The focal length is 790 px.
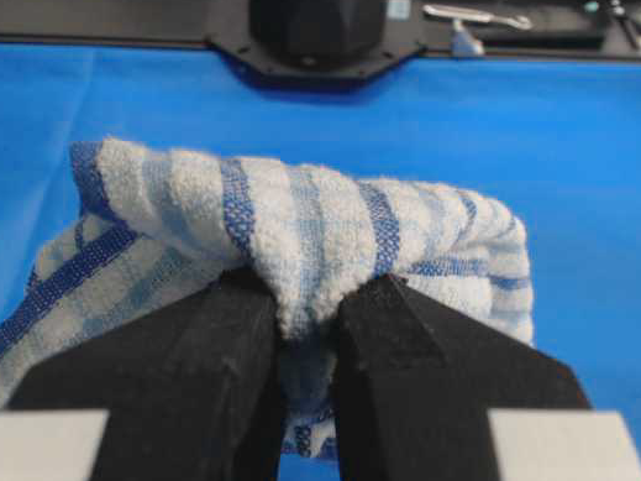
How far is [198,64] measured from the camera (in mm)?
714

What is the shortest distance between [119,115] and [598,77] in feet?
1.439

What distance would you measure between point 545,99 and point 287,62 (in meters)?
0.233

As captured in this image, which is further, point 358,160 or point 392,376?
point 358,160

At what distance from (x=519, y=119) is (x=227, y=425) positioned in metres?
0.629

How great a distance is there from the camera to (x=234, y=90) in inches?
27.06

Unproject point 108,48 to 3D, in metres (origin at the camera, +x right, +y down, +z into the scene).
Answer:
(-0.198, -0.178, 0.726)

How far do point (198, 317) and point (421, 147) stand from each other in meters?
0.549

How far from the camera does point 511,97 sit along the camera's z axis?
0.705 meters

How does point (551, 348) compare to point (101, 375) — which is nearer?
point (101, 375)

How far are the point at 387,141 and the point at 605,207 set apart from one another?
17.8 cm

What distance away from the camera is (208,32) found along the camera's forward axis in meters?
0.736

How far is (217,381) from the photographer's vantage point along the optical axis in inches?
3.61

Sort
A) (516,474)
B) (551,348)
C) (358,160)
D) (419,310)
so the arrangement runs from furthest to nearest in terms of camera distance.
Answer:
(358,160) → (551,348) → (419,310) → (516,474)

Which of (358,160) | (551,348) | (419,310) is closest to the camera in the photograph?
(419,310)

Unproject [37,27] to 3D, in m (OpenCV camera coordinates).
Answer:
(-0.278, -0.209, 0.763)

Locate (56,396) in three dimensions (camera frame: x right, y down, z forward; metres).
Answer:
(-0.030, 0.018, 0.088)

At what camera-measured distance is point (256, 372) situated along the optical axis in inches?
4.47

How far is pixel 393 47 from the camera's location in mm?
733

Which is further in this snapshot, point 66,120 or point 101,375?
point 66,120

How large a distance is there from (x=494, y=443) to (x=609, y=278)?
0.499 metres

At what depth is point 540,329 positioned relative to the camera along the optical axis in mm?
511

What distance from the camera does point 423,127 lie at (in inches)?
26.15
